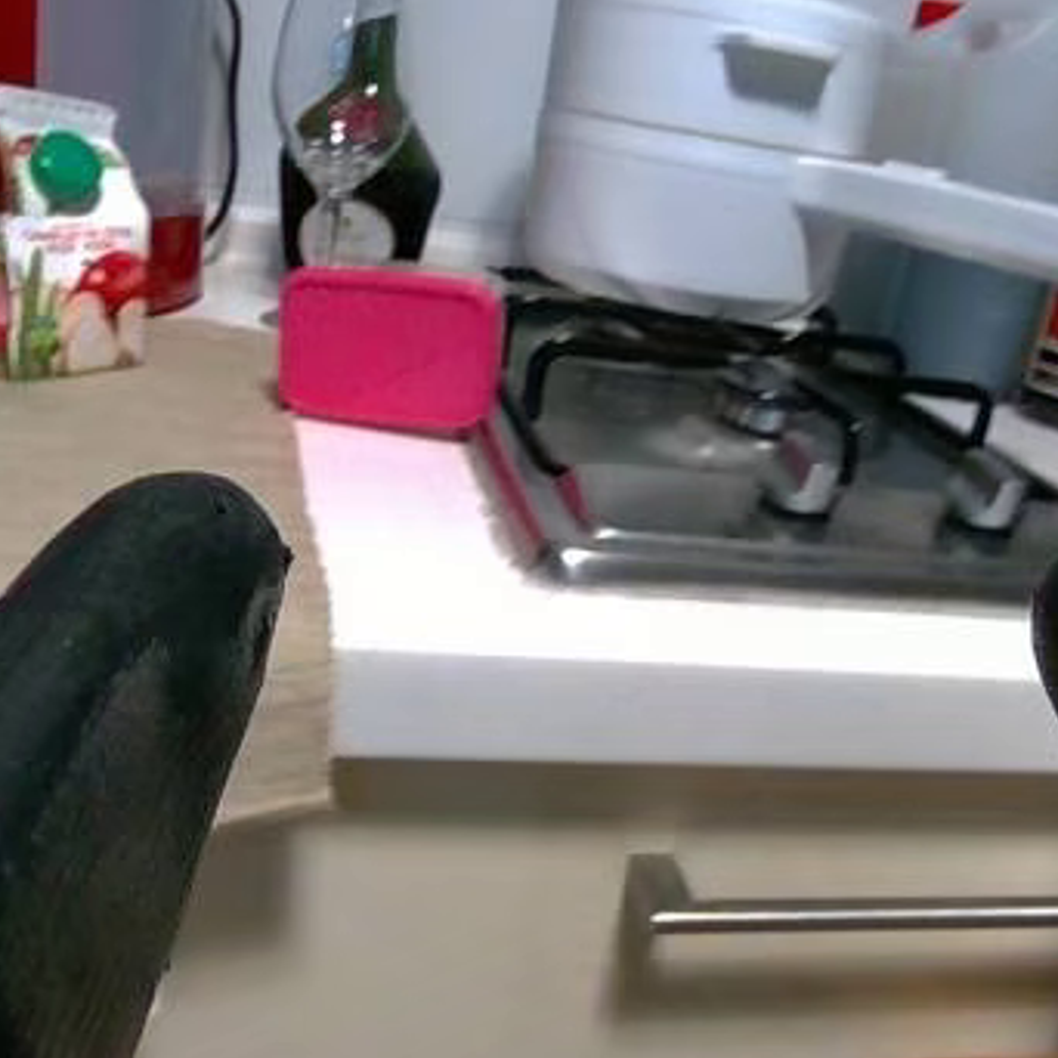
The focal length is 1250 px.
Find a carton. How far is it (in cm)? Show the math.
Position in the image: (38, 239)
Endpoints: (28, 379), (42, 92)
Size in the image = sqrt((42 - 28)^2 + (379 - 92)^2) = 287 px
Physical size: about 12.3 cm
Depth = focal length * physical size / size in the image = 1250 * 12.3 / 287 = 53.6 cm
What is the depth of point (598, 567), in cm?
41.4
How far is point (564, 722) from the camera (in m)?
0.367
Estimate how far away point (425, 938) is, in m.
0.402
